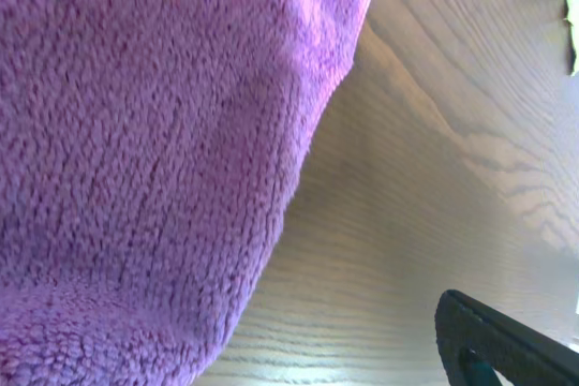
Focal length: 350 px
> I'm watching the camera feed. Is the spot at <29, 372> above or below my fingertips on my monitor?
Below
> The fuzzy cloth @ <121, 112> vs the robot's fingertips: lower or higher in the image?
Higher
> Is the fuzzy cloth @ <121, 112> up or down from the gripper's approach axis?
Up
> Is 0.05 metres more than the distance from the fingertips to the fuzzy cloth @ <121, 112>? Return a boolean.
False
